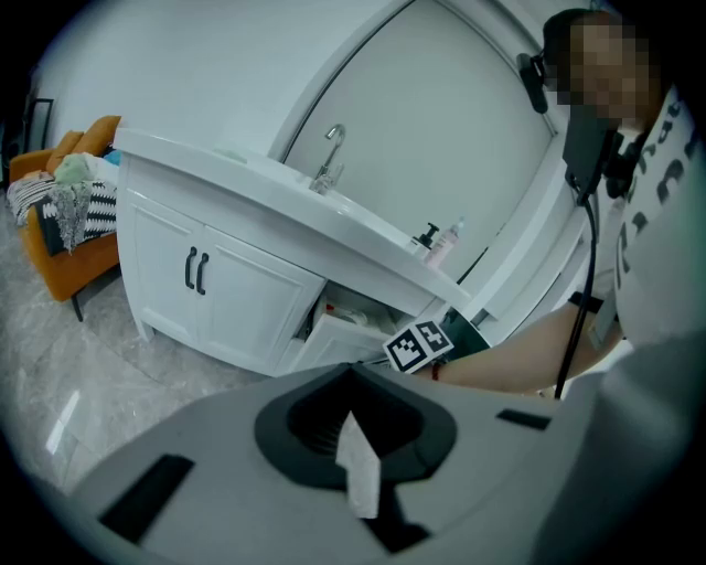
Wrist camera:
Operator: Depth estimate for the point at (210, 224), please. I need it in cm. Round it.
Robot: 27cm
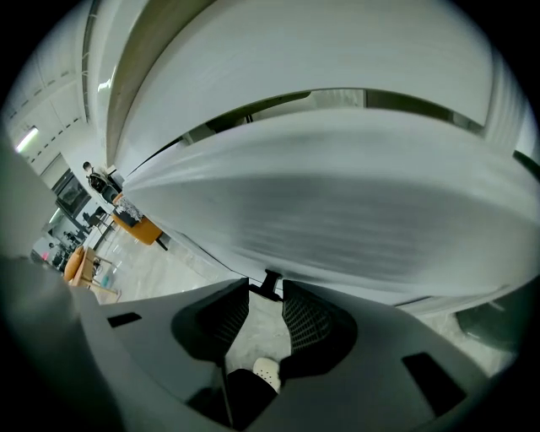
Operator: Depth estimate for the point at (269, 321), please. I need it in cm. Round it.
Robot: 47cm
